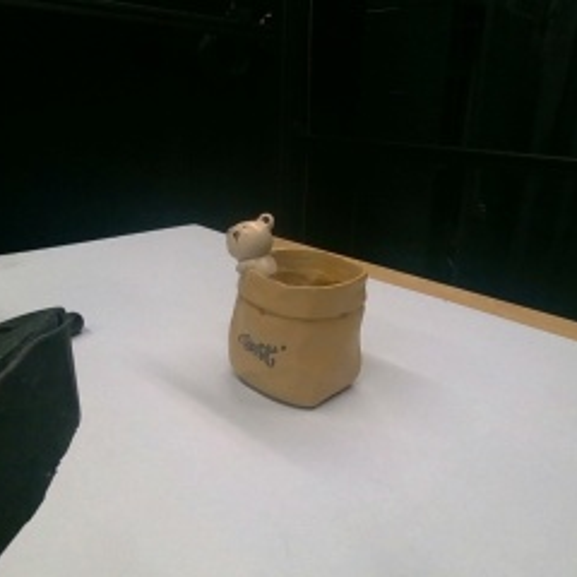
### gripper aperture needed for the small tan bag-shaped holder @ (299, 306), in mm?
Close to 77 mm.

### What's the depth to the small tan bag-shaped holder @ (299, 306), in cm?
Roughly 28.6 cm.

